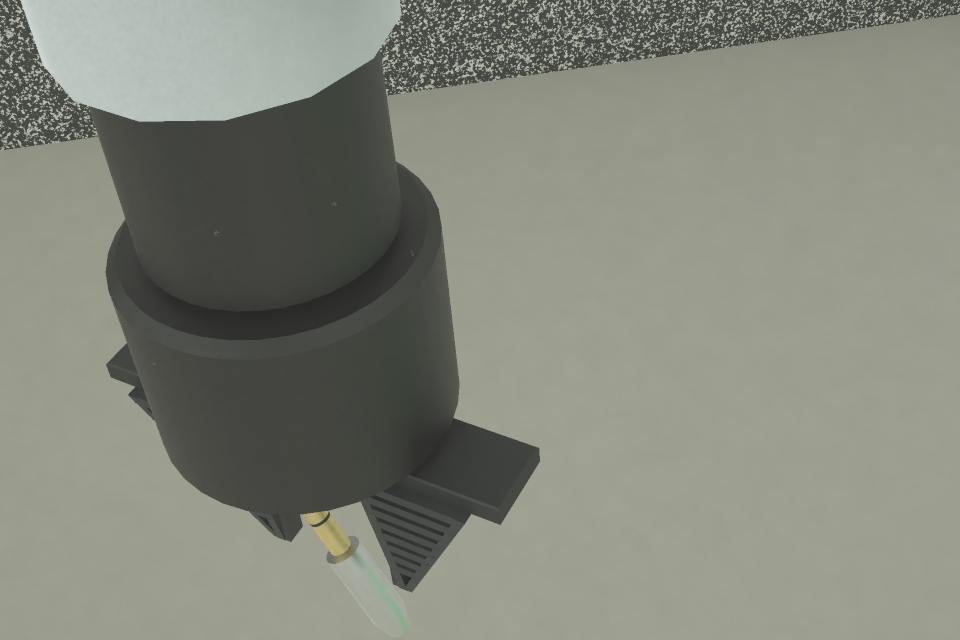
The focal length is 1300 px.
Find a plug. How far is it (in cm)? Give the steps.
Location: (361, 575)
Edge pixels: (343, 581), (372, 560)
Apparent size = sqrt((372 - 343)^2 + (581 - 560)^2) = 36 px
Actual size: about 1.0 cm
Depth = focal length * actual size / apparent size = 1300 * 1.0 / 36 = 36.1 cm
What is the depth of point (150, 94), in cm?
22.3
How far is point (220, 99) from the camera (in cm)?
22.3
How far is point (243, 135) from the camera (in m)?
0.23
